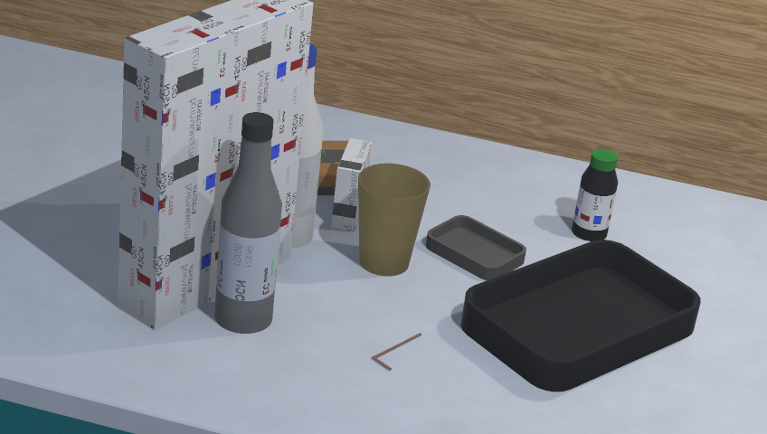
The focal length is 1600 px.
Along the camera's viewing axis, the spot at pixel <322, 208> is 186 centimeters out.
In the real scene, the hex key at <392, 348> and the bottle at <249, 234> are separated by 19 centimeters, point to point.
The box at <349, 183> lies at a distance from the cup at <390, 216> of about 11 centimeters.
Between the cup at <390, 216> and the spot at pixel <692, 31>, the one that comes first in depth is the cup at <390, 216>.
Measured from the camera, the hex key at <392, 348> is 163 centimeters away.
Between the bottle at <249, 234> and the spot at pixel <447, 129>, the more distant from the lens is the spot at pixel <447, 129>.
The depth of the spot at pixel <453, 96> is 230 centimeters.
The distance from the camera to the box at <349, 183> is 180 centimeters.
